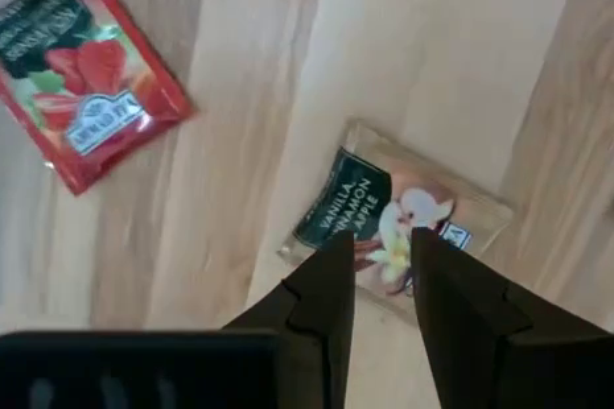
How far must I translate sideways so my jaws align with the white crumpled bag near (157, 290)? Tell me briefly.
There isn't a white crumpled bag in this view.
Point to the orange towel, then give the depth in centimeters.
I can't tell, because I don't see any orange towel.
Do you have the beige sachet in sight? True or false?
true
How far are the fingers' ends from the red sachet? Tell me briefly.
I'd put it at 14.6 centimeters.
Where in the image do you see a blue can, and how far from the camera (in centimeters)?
This image doesn't seem to have a blue can in it.
